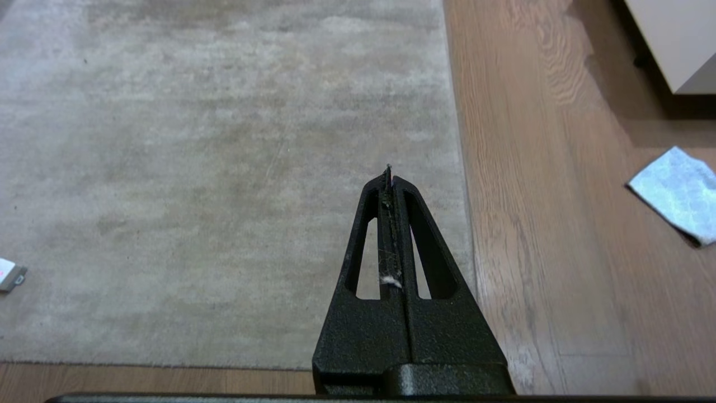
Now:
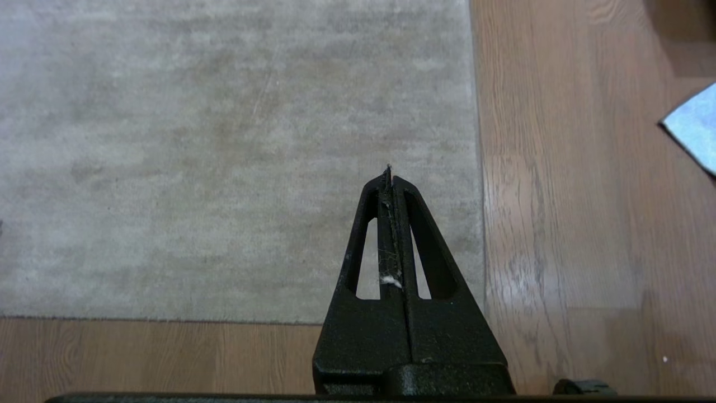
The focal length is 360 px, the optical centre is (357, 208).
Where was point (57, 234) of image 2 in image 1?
[77, 281]
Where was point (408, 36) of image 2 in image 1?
[402, 113]
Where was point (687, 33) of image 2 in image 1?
[638, 113]
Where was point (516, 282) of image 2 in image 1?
[509, 329]
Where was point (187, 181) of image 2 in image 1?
[202, 233]
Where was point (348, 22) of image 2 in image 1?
[351, 102]
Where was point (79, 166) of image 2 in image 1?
[106, 219]
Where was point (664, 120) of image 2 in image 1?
[630, 182]
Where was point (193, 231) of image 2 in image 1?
[204, 279]
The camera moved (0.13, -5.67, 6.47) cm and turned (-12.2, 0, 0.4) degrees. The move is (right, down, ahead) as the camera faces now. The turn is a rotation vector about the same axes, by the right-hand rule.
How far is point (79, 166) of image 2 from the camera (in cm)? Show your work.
Same point in image 1: (106, 219)
Lens distortion: small
Corrected for the turn = (106, 219) rotated by (12.2, 0, -0.4) degrees = (102, 143)
Shift in x = 102 - 79 = 23 px
Pixels from centre = 102 - 357 = -255 px
Depth = (focal length × move right - pixels from centre × move ahead) / shift = (360 × 0.13 - (-255) × 6.47) / 23 = (46.8 - (-1649.85)) / 23 = 1696.65 / 23 = 73.8 cm
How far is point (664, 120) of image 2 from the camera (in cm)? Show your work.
Same point in image 1: (630, 182)
Lens distortion: small
Corrected for the turn = (630, 182) rotated by (12.2, 0, -0.4) degrees = (640, 100)
Shift in x = 640 - 664 = -24 px
Pixels from centre = 640 - 357 = 283 px
Depth = (focal length × move right - pixels from centre × move ahead) / shift = (360 × 0.13 - 283 × 6.47) / (-24) = (46.8 - 1831.01) / (-24) = -1784.21 / (-24) = 74.3 cm
